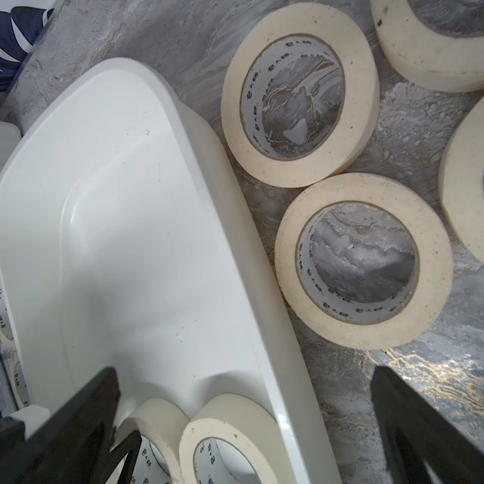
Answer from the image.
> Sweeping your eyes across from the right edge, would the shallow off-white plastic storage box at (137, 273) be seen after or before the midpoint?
After.
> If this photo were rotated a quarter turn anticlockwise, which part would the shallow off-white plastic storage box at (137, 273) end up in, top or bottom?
Bottom.
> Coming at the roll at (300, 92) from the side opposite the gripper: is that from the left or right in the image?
Right.
